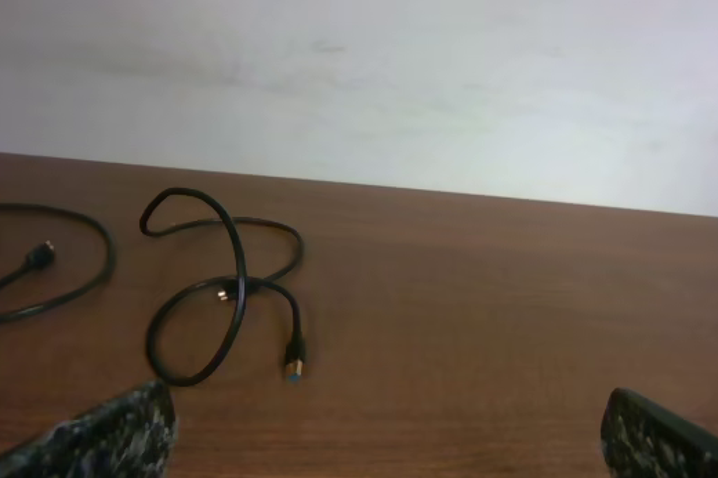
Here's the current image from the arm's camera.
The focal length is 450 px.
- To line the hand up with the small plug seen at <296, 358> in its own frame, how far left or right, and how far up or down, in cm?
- 7.3 centimetres left and 14.0 centimetres down
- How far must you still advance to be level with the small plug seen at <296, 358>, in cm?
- 18.4 centimetres
